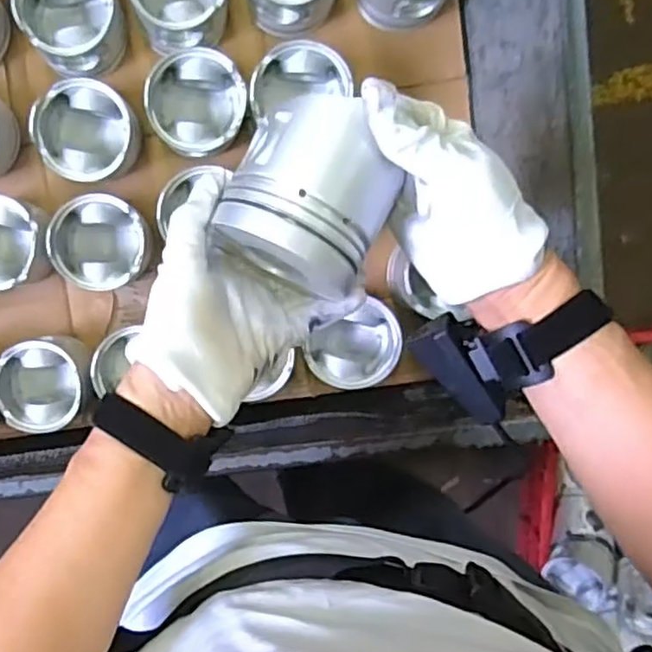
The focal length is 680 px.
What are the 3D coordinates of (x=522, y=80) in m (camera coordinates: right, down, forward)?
(0.164, -0.212, 0.644)

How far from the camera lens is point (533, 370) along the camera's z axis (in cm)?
39.8

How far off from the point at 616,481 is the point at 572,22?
1.212 ft

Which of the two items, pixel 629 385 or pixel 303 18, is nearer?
pixel 629 385

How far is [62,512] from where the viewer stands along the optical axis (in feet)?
1.08

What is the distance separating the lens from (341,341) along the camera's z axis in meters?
0.72

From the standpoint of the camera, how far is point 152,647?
1.190ft

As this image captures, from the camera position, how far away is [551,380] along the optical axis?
397 mm

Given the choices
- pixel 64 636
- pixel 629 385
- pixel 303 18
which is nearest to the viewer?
pixel 64 636

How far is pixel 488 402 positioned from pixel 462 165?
0.15m

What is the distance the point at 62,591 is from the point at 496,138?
57.6 cm

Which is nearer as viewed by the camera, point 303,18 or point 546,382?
point 546,382

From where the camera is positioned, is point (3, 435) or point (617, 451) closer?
point (617, 451)

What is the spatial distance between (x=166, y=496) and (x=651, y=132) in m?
1.22

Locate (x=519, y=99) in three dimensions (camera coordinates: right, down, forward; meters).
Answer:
(0.163, -0.198, 0.653)

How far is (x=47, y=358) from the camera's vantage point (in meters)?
0.64

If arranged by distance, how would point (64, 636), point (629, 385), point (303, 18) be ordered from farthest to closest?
point (303, 18)
point (629, 385)
point (64, 636)

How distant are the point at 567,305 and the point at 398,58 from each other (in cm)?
43.7

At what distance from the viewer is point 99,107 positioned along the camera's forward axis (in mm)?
627

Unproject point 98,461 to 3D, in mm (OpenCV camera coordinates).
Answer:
(-121, 72, 342)

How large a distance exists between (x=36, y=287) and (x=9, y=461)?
231 mm

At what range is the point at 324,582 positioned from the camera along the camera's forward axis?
0.37 m

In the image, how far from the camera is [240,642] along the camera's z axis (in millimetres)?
329
